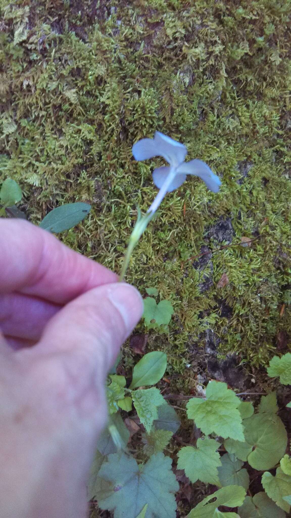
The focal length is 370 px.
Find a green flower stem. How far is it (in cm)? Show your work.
Position in the image: (135, 239)
Edge pixels: (118, 281), (147, 212)
Size in the image = sqrt((147 - 118)**2 + (281 - 212)**2) = 75 px
Physical size ~ 2.6 cm
Depth = focal length * physical size / size in the image = 370 * 2.6 / 75 = 12.8 cm
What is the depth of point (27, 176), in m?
0.188
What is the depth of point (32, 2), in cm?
17.4
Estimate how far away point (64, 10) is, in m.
0.177
